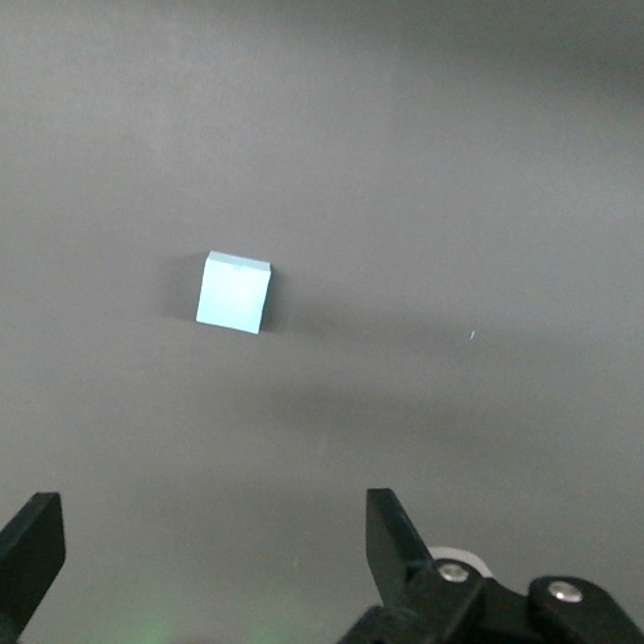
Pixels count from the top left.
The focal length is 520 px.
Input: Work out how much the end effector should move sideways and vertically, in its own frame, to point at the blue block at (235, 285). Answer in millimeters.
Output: left 3, up 74
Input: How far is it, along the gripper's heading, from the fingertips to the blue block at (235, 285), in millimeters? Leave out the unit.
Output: 307
